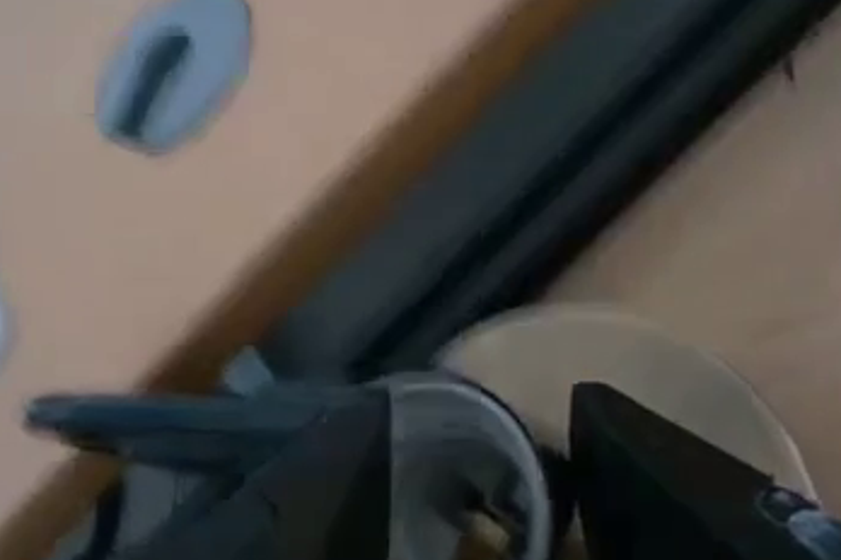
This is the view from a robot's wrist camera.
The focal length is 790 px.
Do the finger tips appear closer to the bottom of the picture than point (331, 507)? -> No.
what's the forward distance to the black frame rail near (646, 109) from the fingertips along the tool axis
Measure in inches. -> About 3.0 inches, forward only.
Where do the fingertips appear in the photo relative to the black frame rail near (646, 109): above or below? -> In the photo, the fingertips are below the black frame rail near (646, 109).
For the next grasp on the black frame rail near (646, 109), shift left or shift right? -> right
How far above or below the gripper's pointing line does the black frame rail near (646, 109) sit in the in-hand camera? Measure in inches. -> Shift 1.3 inches up to line up.
